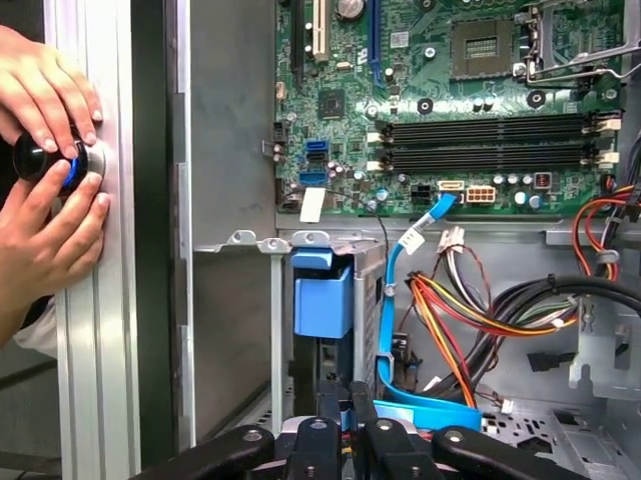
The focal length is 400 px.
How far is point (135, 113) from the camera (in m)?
0.181
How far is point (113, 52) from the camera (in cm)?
39.2
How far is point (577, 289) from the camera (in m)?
0.231
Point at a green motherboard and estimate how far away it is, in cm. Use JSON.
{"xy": [411, 100], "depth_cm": 29.8}
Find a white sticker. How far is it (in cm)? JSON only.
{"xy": [314, 195], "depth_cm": 26.4}
